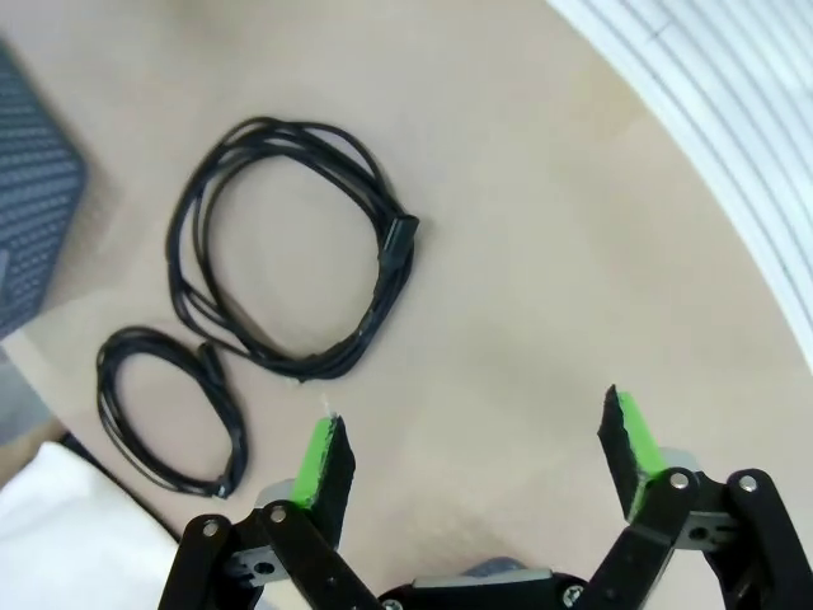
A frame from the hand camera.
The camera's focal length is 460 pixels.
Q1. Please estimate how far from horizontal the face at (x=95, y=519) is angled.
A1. approximately 70°

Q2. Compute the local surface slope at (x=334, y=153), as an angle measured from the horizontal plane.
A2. approximately 47°

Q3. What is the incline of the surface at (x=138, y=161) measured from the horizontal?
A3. approximately 0°

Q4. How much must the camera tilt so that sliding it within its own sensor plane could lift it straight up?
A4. approximately 69°

